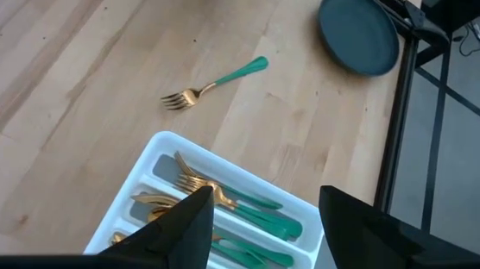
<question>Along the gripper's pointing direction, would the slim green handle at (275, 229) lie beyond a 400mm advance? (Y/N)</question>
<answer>N</answer>
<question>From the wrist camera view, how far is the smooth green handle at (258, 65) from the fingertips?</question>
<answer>39.5cm</answer>
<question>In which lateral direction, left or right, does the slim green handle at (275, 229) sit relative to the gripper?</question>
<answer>Right</answer>
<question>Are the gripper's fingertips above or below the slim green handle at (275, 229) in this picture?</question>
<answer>Above</answer>
